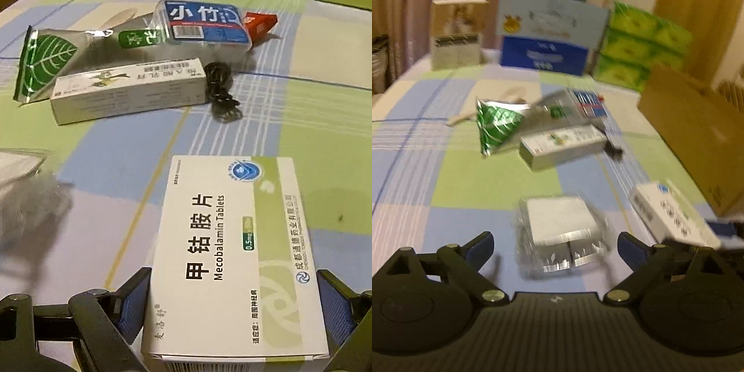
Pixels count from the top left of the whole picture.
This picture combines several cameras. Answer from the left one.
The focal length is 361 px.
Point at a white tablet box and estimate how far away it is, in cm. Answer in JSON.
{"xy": [236, 256], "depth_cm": 13.5}
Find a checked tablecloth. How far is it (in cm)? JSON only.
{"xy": [356, 165], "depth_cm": 24.3}
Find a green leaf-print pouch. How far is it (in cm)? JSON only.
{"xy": [44, 64], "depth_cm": 28.6}
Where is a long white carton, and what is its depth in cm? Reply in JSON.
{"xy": [130, 91], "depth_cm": 26.3}
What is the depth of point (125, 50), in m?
0.292
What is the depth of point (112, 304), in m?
0.097
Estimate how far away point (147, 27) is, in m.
0.300
